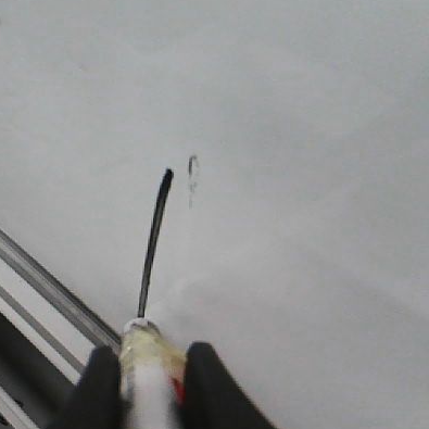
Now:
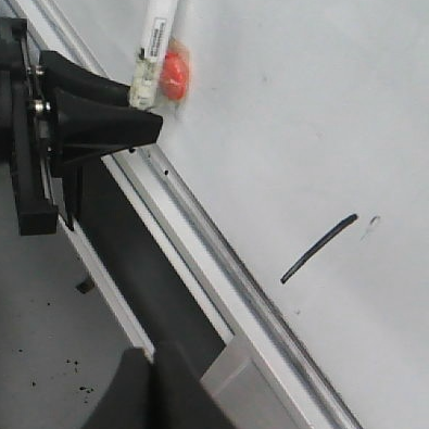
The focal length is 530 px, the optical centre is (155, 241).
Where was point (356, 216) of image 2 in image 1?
[172, 171]
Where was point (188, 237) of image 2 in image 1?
[37, 305]
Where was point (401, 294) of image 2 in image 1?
[270, 270]
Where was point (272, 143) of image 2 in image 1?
[47, 117]
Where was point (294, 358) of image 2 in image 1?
hidden
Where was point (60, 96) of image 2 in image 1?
out of view
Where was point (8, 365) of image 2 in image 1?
out of view
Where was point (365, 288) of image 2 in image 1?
[226, 282]
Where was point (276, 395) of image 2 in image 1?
out of view
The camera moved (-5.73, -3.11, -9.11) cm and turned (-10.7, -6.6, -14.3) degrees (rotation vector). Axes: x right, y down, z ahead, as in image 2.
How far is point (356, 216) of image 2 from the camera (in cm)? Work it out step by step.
In image 1: (172, 171)
Lens distortion: small
Without the rotation = (172, 171) rotated by (10.7, 6.6, 14.3) degrees = (266, 81)
Shift in y = 81 - 216 = -135 px
Pixels from centre = 81 - 241 = -160 px
Depth = (focal length * move down - pixels from centre * move ahead) / shift = (530 * (-3.11) - (-160) * (-9.11)) / (-135) = (-1648.3 - 1457.6) / (-135) = -3105.9 / (-135) = 23.0 cm
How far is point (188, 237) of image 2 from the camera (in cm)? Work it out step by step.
In image 1: (37, 305)
Lens distortion: small
Without the rotation = (37, 305) rotated by (10.7, 6.6, 14.3) degrees = (100, 183)
Shift in x = 100 - 188 = -88 px
Pixels from centre = 100 - 155 = -55 px
Depth = (focal length * move right - pixels from centre * move ahead) / shift = (530 * (-5.73) - (-55) * (-9.11)) / (-88) = (-3036.9 - 501.05) / (-88) = -3537.95 / (-88) = 40.2 cm
